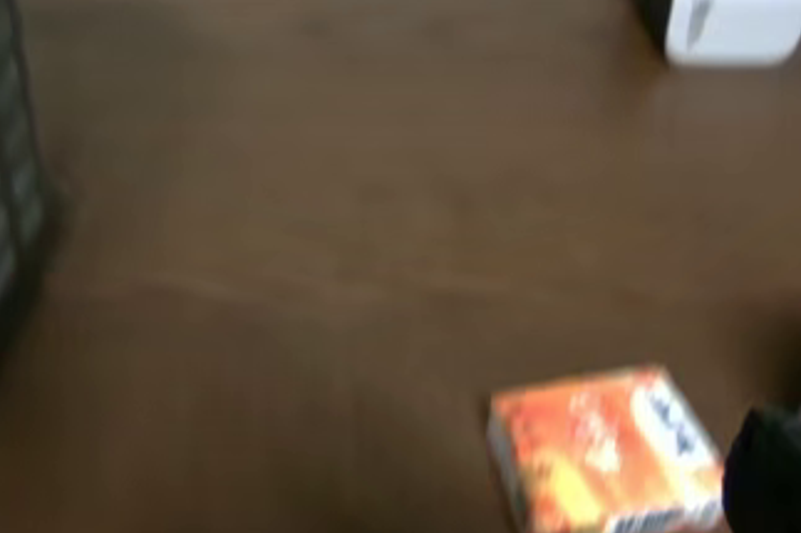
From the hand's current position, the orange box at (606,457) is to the right.
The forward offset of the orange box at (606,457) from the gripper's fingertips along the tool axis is 0.139m.
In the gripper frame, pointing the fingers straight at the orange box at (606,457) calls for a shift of 0.098m to the right and 0.146m down.
